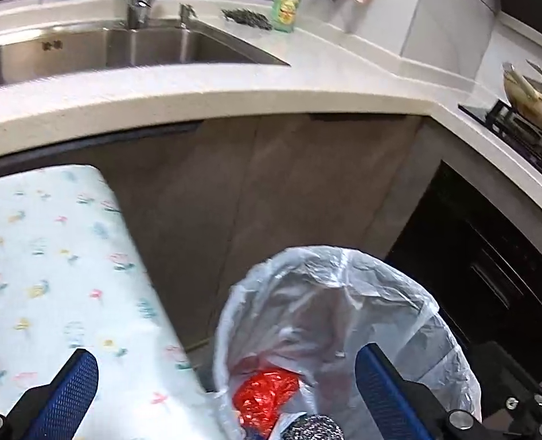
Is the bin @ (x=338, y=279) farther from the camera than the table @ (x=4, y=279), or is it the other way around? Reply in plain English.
Between the bin @ (x=338, y=279) and the table @ (x=4, y=279), the object deeper in the scene is the bin.
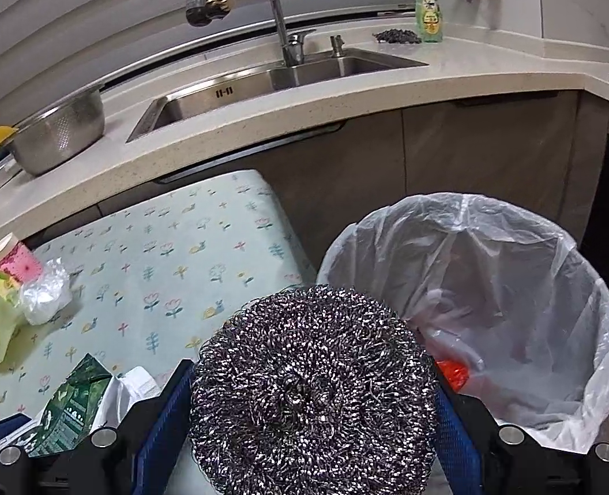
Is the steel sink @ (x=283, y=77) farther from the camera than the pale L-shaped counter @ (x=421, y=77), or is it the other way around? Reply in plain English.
Between the steel sink @ (x=283, y=77) and the pale L-shaped counter @ (x=421, y=77), the object deeper in the scene is the steel sink.
